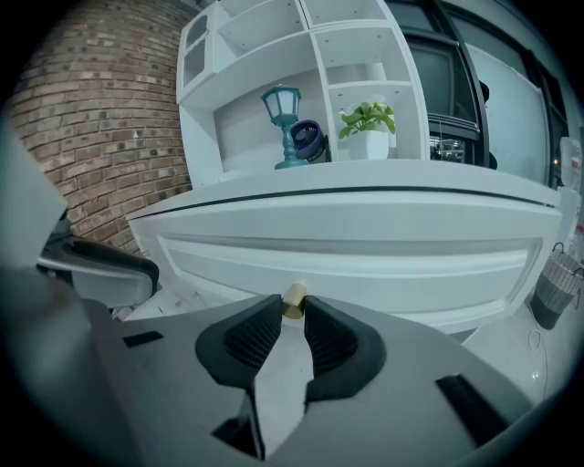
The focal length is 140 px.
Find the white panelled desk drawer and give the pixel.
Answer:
(383,255)

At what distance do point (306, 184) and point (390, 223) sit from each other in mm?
71

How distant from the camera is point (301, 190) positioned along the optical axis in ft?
0.346

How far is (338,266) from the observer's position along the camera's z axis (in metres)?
0.108

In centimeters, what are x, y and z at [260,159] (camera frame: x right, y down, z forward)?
(-19.5, -42.2, 77.3)

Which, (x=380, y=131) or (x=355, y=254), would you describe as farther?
(x=380, y=131)

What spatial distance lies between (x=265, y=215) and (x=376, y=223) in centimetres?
8.8

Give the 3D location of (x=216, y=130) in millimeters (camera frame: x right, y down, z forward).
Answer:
(-525, -677, 766)

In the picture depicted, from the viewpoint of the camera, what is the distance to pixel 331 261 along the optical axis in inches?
4.34

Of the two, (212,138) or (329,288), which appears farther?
(212,138)

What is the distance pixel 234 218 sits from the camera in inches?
4.83

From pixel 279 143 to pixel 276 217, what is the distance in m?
0.757

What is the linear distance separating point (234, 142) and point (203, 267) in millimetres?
909

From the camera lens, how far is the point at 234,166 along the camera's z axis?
2.766 ft

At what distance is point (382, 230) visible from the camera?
0.310 ft

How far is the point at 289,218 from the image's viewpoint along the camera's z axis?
0.360 feet

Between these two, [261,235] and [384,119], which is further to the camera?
[384,119]

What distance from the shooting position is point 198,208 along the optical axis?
136 millimetres
